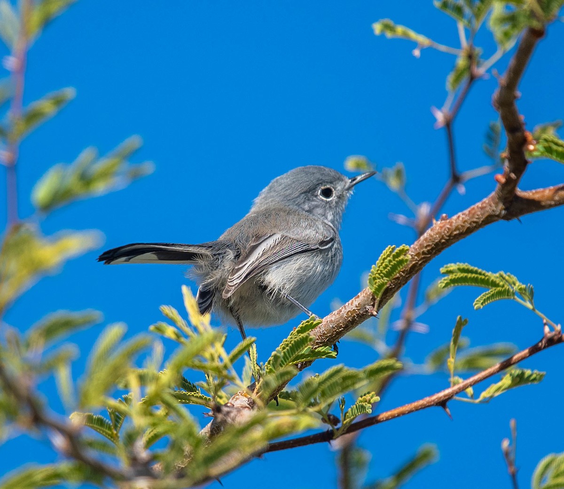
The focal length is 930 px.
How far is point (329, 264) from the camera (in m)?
0.34
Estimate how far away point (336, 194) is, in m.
0.39
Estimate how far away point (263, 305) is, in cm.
32.4
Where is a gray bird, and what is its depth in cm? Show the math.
Position in the image: (265, 251)
Opposite edges: (105, 263), (373, 172)
Span in pixels = sqrt((373 - 105)^2 + (263 - 172)^2) = 283 px
Real span ≈ 10.0 cm
Depth = focal length * real span / span in pixels = 930 * 10.0 / 283 = 32.9 cm
